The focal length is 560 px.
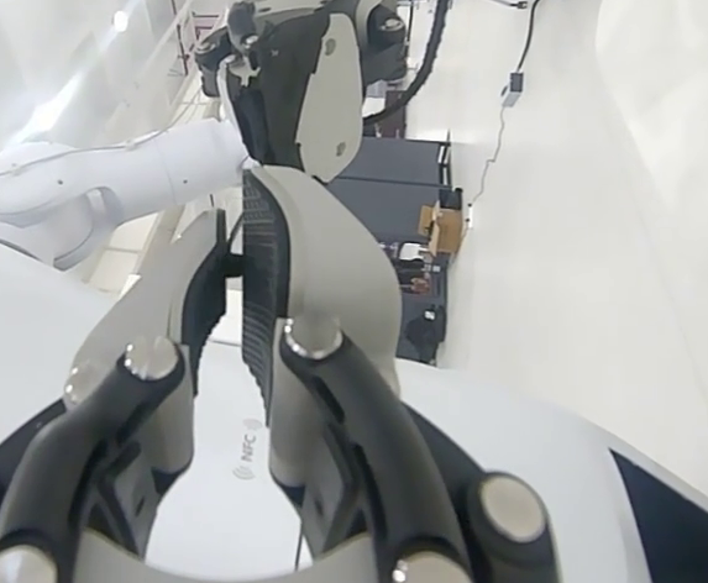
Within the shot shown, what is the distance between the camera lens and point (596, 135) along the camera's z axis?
2.299 m

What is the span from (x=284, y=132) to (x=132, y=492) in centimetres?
12.7

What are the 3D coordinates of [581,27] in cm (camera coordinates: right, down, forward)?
(96.0, -117.2, 252.5)

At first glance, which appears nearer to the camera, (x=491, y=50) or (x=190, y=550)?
(x=190, y=550)

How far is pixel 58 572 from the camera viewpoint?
0.196ft

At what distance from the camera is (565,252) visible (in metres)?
2.564

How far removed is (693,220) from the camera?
37.9cm

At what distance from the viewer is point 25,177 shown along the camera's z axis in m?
0.507

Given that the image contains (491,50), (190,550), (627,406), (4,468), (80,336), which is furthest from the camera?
(491,50)

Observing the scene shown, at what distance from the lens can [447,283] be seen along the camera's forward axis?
487.0cm

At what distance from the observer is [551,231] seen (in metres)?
2.752

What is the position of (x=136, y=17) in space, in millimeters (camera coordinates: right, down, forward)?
(-2594, -3292, 5809)

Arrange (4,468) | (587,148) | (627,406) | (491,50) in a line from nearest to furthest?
1. (4,468)
2. (627,406)
3. (587,148)
4. (491,50)

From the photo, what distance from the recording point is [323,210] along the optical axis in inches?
4.35

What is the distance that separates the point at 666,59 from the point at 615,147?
6.086 feet

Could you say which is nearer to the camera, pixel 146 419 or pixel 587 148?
pixel 146 419

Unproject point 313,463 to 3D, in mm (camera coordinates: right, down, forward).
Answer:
(-8, 27, 93)

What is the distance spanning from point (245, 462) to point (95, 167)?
1.173 ft

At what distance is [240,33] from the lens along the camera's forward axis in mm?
211

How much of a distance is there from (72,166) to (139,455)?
1.788 ft

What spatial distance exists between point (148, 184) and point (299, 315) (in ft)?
1.749

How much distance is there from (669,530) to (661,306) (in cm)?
134.6

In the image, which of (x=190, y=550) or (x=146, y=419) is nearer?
(x=146, y=419)
